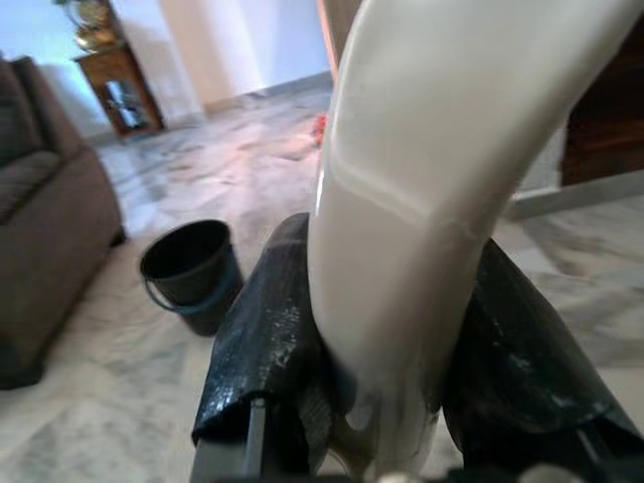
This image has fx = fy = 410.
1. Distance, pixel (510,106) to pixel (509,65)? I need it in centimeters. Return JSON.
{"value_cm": 0.6}
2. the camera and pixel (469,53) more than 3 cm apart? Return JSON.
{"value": true}
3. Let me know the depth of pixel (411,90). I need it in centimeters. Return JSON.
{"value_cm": 6.6}
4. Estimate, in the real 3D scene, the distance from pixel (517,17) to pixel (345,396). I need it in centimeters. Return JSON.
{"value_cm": 6.2}
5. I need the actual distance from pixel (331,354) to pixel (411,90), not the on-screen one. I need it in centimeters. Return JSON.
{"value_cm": 4.4}
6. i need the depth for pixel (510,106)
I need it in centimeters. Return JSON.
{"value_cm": 6.1}
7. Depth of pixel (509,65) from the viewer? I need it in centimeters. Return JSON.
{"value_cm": 6.0}
